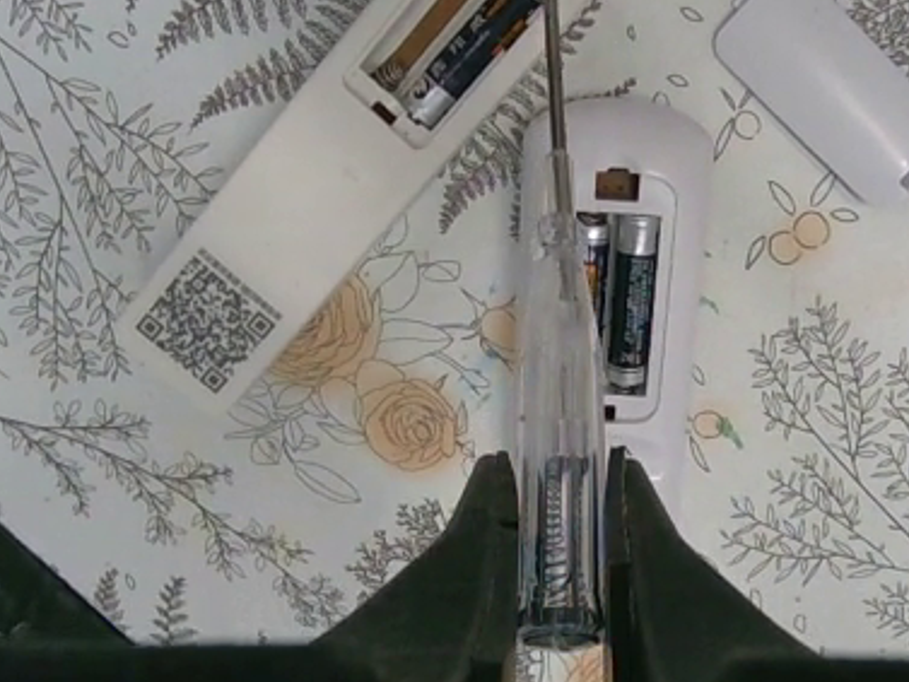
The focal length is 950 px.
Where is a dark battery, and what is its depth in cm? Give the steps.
Position in the image: (635, 261)
Endpoints: (625, 391), (637, 215)
Size in pixels = √((637 - 625)² + (391 - 215)²) = 176 px
Physical size ≈ 4.3 cm
Depth = focal length · physical size / size in pixels = 950 · 4.3 / 176 = 23.2 cm
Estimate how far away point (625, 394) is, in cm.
23.5
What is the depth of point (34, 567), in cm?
28.0
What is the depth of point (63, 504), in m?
0.271
